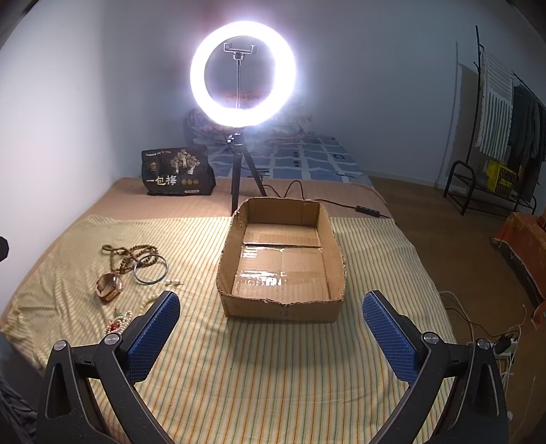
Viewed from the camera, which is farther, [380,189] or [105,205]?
[380,189]

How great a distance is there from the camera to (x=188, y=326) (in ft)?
0.884

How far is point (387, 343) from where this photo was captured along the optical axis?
7.3cm

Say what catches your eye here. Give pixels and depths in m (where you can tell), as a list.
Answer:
- clothes rack (502, 134)
- open cardboard box (281, 305): 0.245 m

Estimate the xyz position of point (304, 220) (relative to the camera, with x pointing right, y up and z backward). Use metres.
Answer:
(0.068, 0.004, -0.477)

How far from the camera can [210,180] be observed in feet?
2.013

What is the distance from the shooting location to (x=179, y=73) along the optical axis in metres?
0.977

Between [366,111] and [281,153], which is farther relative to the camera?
[366,111]

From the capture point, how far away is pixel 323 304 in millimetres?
246

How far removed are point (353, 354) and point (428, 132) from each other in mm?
2022

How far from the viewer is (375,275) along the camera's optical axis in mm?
359

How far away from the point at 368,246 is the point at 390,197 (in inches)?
48.72

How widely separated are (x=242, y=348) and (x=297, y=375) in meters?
0.080

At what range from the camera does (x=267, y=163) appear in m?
0.924

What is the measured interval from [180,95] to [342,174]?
3.391ft

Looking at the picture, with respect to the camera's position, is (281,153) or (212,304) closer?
(212,304)

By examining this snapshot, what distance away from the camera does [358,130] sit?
1583mm

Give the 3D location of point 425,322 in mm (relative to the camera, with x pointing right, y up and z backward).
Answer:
(253, -163, -266)
